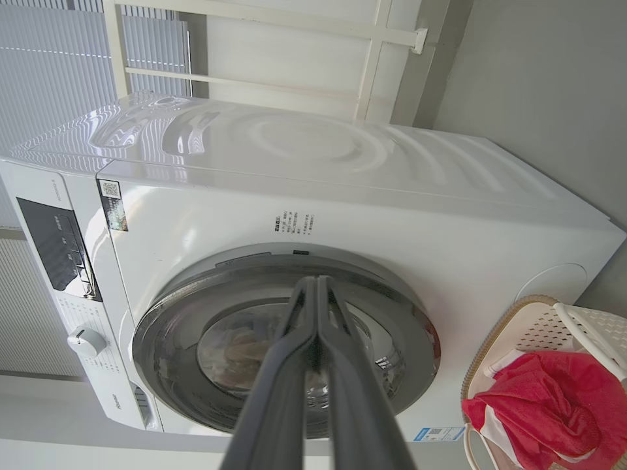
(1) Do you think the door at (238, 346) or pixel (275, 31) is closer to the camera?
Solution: the door at (238, 346)
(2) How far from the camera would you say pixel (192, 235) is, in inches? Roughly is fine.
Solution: 16in
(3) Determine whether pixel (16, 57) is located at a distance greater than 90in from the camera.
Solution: no
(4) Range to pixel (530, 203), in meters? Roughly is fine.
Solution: 0.45m
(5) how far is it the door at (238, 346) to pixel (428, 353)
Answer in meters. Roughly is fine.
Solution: 0.30m
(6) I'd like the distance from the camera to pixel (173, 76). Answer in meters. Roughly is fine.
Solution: 1.07m
